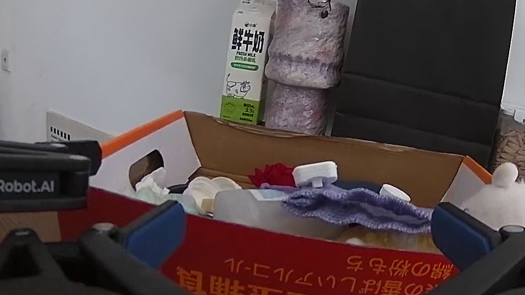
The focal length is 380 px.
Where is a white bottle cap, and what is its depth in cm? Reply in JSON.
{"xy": [313, 173], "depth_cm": 22.9}
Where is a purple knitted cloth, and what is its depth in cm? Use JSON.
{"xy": [335, 205], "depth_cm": 20.8}
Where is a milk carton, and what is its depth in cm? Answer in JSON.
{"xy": [245, 83], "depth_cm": 67.9}
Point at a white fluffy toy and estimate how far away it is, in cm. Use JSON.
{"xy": [502, 203], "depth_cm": 18.4}
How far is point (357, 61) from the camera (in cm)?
59.2
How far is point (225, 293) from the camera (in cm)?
19.6
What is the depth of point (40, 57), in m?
1.051
